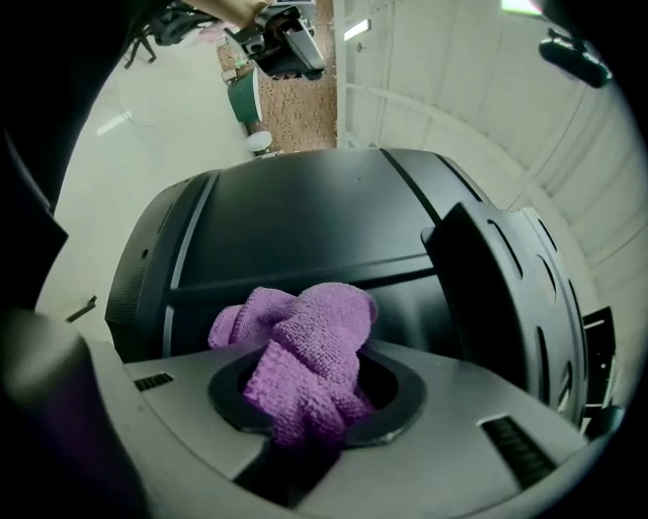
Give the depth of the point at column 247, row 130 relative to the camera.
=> 116.1 inches
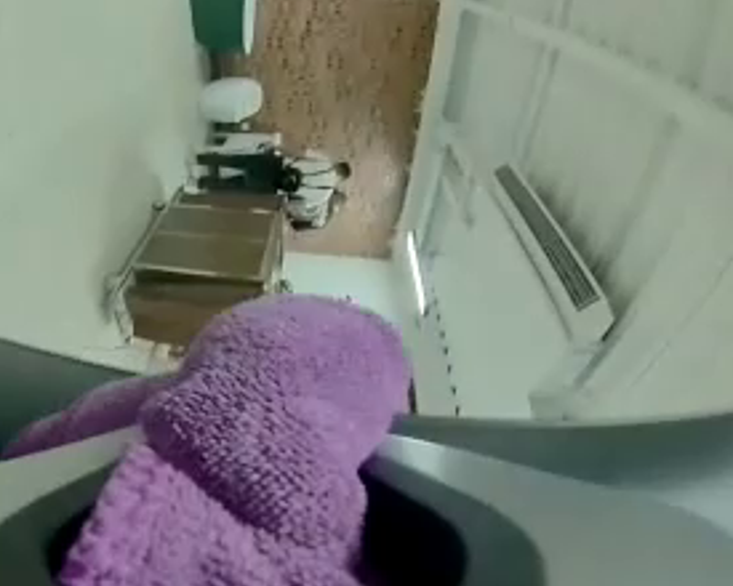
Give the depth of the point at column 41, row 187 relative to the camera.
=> 56.3 inches
